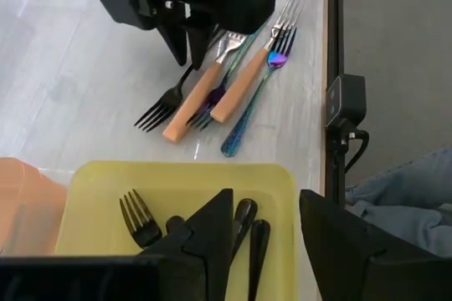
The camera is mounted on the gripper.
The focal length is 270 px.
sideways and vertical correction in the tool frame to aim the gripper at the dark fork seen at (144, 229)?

left 104 mm / down 101 mm

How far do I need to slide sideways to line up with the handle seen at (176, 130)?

left 83 mm

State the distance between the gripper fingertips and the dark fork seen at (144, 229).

~189 mm

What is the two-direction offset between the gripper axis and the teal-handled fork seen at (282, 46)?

right 38 mm / up 65 mm

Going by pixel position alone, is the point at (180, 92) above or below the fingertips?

above

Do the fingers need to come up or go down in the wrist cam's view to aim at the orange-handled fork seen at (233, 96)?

up

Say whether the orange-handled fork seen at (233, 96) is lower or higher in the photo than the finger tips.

higher

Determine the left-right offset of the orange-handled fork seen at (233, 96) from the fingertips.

left 21 mm

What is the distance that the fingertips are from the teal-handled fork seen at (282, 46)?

~273 mm

